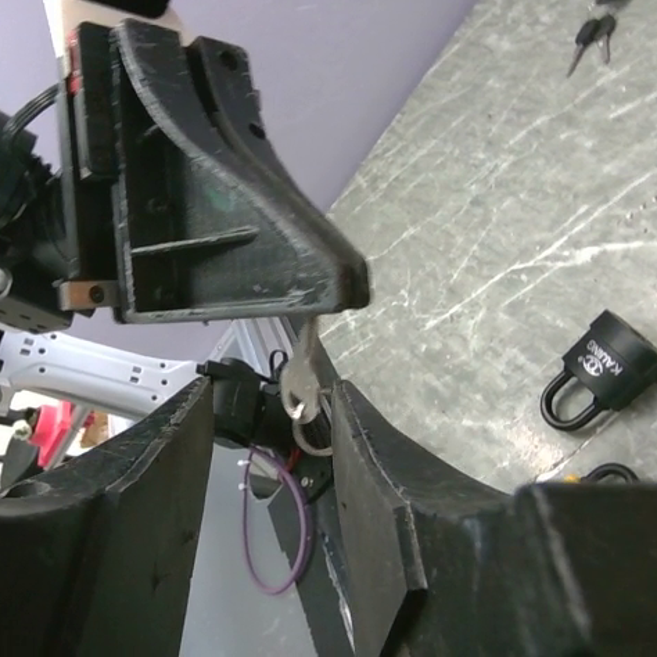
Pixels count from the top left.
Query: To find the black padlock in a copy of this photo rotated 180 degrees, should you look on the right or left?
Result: left
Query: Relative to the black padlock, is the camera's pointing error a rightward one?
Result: no
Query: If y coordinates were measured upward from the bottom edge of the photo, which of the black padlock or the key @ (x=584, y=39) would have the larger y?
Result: the key
